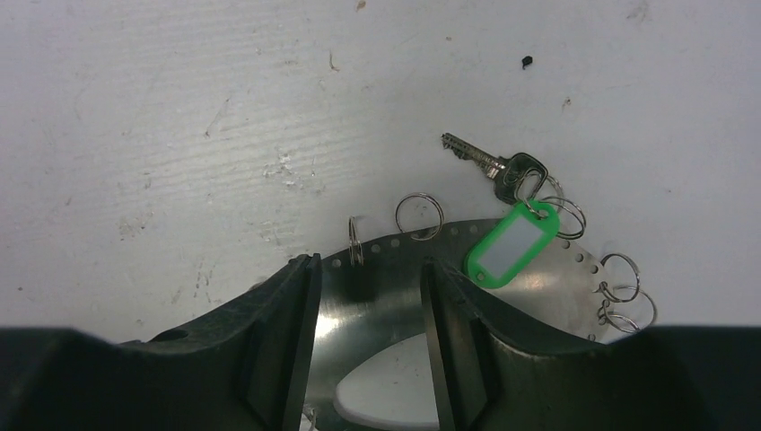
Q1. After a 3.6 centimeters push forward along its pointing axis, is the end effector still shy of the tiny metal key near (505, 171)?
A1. yes

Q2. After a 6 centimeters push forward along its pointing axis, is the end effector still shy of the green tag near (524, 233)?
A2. no

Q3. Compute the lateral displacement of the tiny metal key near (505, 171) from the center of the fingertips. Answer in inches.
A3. Close to 2.5 inches right.

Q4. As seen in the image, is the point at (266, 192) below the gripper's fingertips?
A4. No.

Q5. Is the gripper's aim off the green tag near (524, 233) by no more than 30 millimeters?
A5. no

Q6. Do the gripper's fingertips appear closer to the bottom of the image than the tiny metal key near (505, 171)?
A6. Yes.

